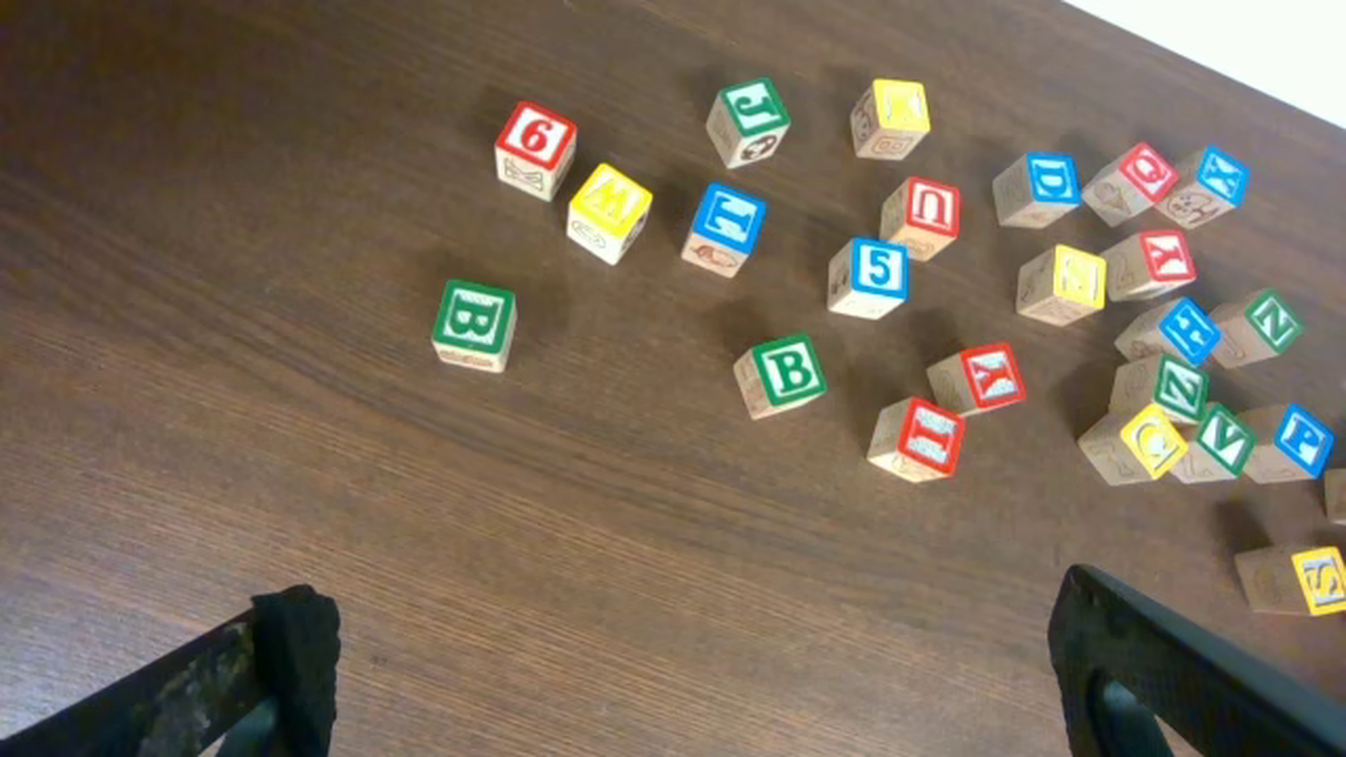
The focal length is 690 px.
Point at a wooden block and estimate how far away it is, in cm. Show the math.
Position in the image: (478, 312)
Edges: (439, 318), (513, 335)
Size in pixels = sqrt((513 - 439)^2 + (335 - 318)^2) = 76 px
Actual size ≈ 3.3 cm
Distance = focal length * actual size / size in pixels = 690 * 3.3 / 76 = 30.0 cm
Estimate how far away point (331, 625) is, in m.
0.09
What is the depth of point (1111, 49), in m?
0.46
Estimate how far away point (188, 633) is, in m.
0.28
